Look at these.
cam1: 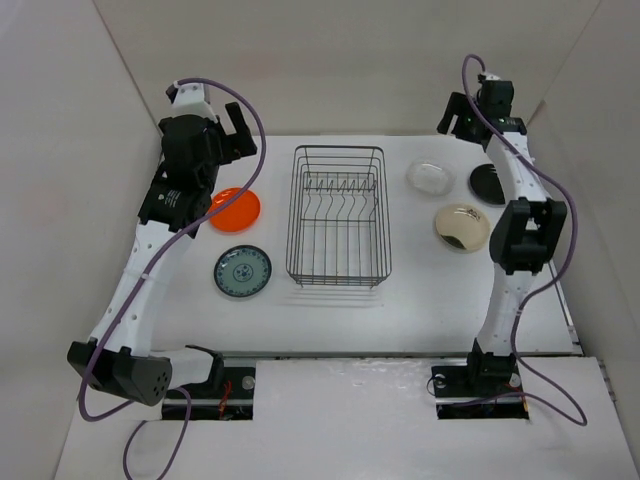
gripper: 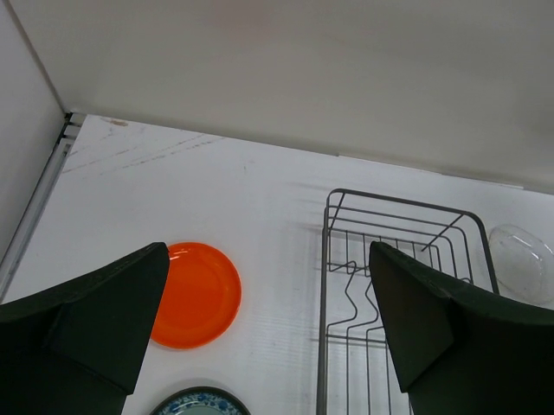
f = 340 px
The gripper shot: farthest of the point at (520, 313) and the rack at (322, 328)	the rack at (322, 328)
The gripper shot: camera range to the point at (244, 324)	0.49 meters
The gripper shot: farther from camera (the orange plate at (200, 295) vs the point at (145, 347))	the orange plate at (200, 295)
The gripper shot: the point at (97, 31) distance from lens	0.47 meters
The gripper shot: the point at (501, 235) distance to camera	0.65 meters
